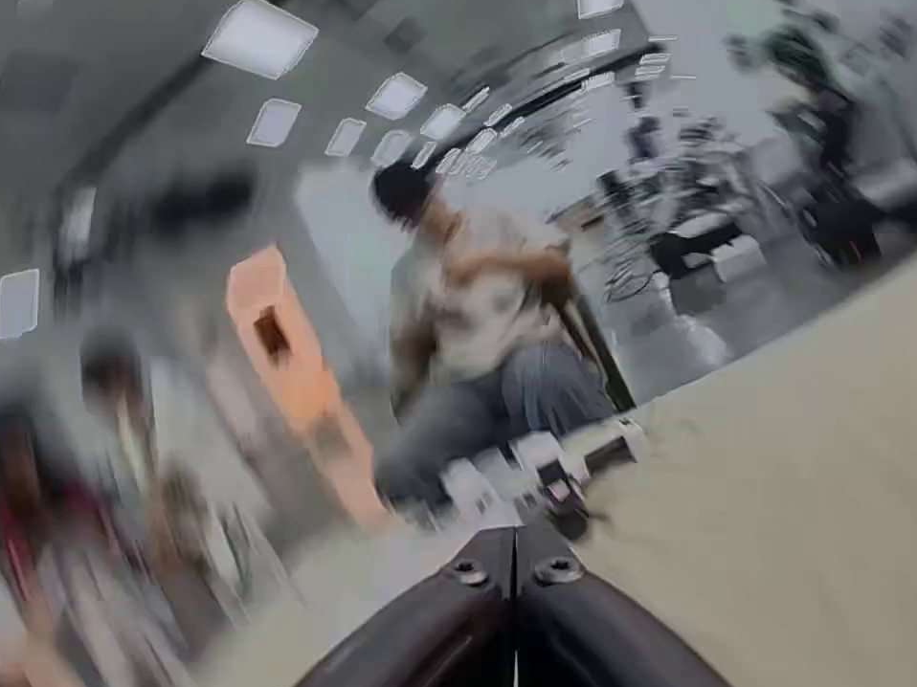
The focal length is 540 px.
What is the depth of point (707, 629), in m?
0.418
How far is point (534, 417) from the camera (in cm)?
123.3
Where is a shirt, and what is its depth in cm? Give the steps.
Position in the image: (483, 318)
Endpoints: (478, 210), (478, 376)
Size in the image = 376 − 210 = 166 px
Actual size ≈ 50.3 cm
Distance = focal length × actual size / size in the image = 540 × 50.3 / 166 = 163.6 cm
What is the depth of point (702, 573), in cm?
49.7
